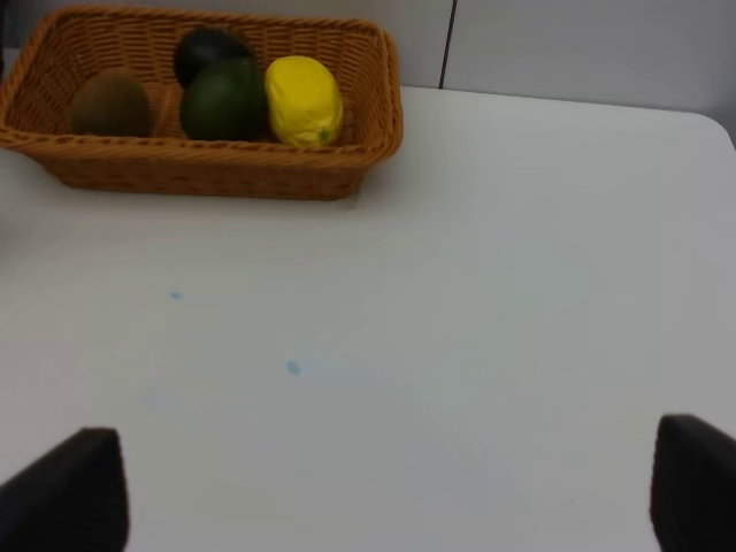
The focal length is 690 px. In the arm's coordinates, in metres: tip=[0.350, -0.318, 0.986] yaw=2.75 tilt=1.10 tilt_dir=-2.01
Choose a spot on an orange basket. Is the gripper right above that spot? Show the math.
Orange basket: pixel (208, 173)
Where the gripper would land: below the picture
Offset right in the picture ≈ -0.099 m
Offset up in the picture ≈ 0.347 m
Picture right, in the arm's axes = (cos(yaw), sin(yaw)) = (cos(2.75), sin(2.75)) = (-0.924, 0.382)
Picture up, in the arm's axes = (-sin(yaw), cos(yaw)) = (-0.382, -0.924)
Move = offset right × picture right + offset up × picture up = -0.099 × (-0.924, 0.382) + 0.347 × (-0.382, -0.924) = (-0.041, -0.358) m
Goal = tip + move = (0.350, -0.318) + (-0.041, -0.358) = (0.309, -0.676) m
Length of the move = √((-0.041)² + (-0.358)²) = 0.360 m
Lined up (within 0.02 m)? 0.360 ≥ 0.02, so no
